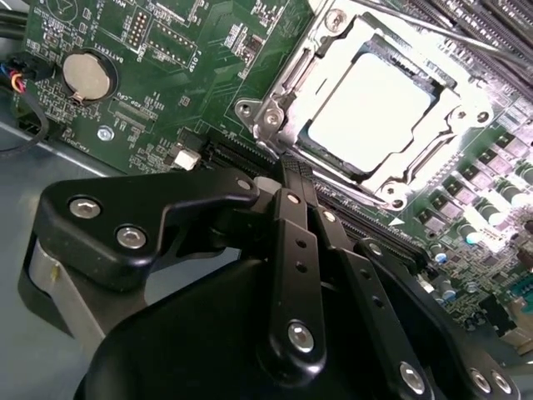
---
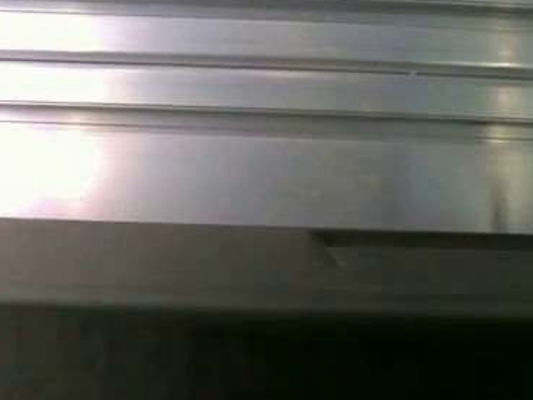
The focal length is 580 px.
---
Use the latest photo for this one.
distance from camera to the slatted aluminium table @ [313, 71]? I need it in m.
0.207 m.
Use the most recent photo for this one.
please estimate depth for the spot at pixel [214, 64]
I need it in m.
0.207 m.
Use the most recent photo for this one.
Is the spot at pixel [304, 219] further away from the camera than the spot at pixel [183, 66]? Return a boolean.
True
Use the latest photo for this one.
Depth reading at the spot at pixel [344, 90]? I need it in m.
0.207 m.
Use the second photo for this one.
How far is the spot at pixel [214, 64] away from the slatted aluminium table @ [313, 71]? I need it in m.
0.035 m.
